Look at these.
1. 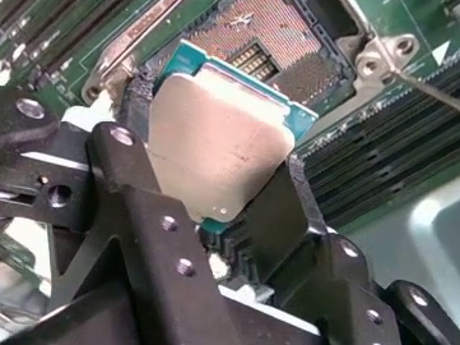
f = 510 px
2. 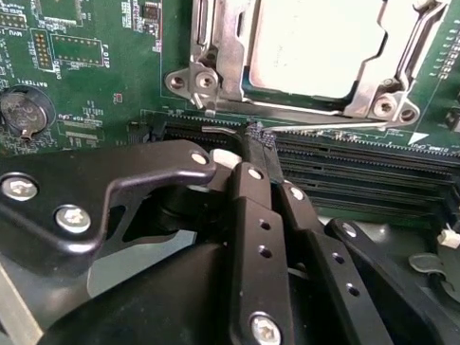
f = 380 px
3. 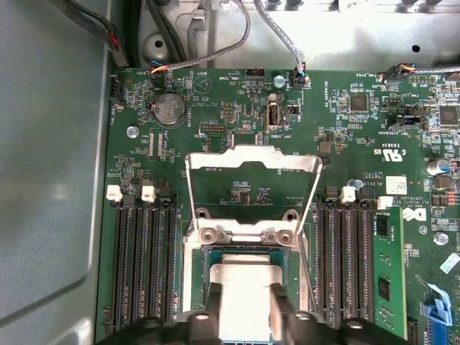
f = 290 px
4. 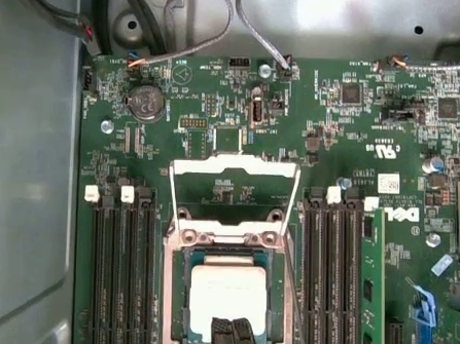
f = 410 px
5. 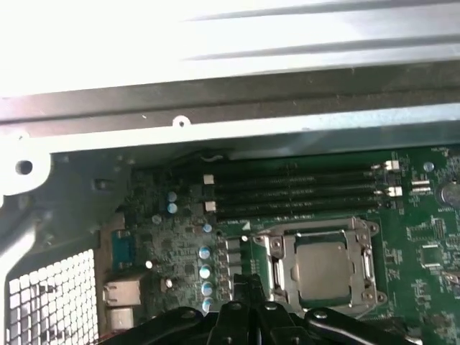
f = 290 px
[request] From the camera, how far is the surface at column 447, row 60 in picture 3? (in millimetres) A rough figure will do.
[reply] 200
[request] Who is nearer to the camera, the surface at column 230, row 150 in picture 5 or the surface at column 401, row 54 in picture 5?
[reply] surface at column 230, row 150 in picture 5
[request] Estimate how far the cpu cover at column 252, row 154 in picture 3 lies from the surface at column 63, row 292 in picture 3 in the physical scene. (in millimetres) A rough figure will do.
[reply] 119
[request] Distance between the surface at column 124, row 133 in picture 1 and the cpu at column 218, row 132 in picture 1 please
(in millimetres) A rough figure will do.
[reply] 38
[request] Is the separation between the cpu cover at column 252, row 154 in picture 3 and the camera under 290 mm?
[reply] yes
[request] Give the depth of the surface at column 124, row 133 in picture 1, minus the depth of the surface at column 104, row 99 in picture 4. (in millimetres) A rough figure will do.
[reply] -131
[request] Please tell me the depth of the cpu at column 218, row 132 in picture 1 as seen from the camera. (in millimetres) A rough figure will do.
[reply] 144
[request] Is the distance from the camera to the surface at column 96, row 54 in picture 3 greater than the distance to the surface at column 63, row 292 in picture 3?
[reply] yes
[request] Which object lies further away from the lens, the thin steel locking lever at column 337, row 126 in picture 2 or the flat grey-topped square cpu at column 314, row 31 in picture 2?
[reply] thin steel locking lever
